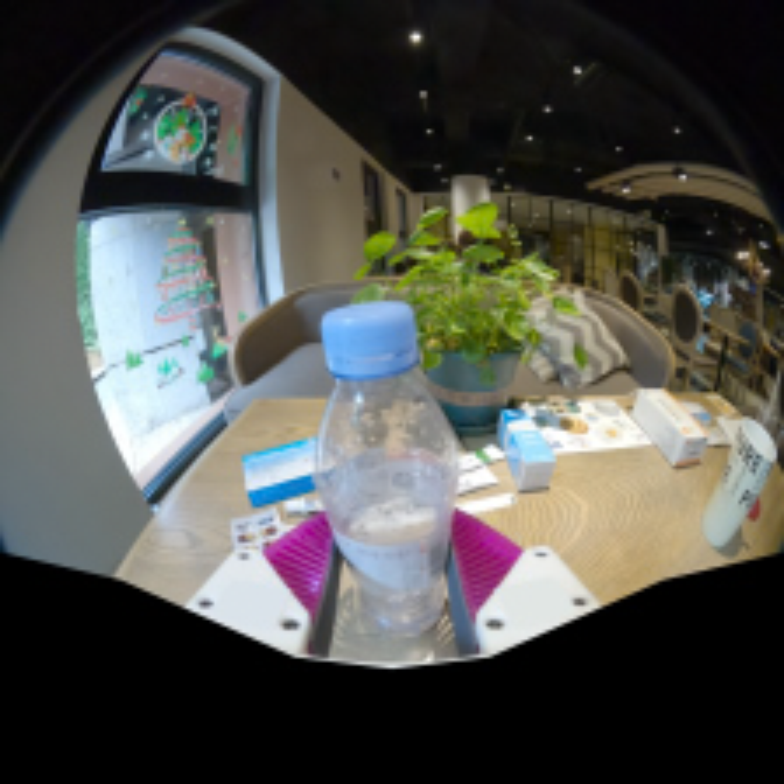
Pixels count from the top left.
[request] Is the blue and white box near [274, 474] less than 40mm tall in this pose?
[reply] Yes
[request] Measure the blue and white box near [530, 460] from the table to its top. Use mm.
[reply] 42
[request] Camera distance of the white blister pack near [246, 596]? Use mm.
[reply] 69
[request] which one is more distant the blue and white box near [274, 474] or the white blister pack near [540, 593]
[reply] blue and white box
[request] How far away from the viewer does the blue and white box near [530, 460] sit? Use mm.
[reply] 287
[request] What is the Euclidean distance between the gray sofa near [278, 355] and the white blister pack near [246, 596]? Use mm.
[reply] 1326
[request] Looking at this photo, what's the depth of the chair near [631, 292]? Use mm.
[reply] 2093
